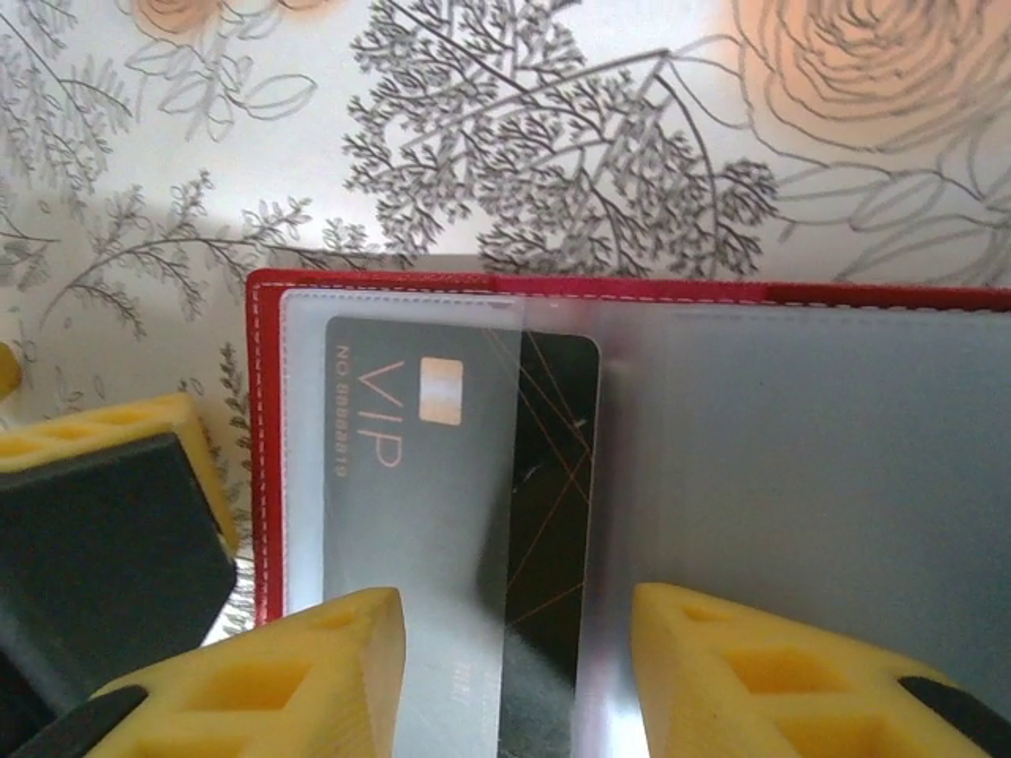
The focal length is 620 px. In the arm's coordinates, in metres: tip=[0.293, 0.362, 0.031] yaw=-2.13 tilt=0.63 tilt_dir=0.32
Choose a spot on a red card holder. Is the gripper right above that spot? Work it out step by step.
Red card holder: pixel (632, 294)
Where the gripper would land: (547, 589)
Offset right in the picture ≈ 0.015 m
Offset up in the picture ≈ 0.048 m
Picture right, in the arm's axes = (cos(yaw), sin(yaw)) = (cos(-2.13), sin(-2.13)) = (-0.531, -0.848)
Picture up, in the arm's axes = (-sin(yaw), cos(yaw)) = (0.848, -0.531)
Move = offset right · picture right + offset up · picture up = 0.015 · (-0.531, -0.848) + 0.048 · (0.848, -0.531) = (0.033, -0.038) m
Goal = tip + move = (0.293, 0.362) + (0.033, -0.038) = (0.326, 0.324) m
Distance to move = √(0.033² + (-0.038)²) = 0.050 m
Lined up (within 0.02 m)? 0.050 ≥ 0.02, so no
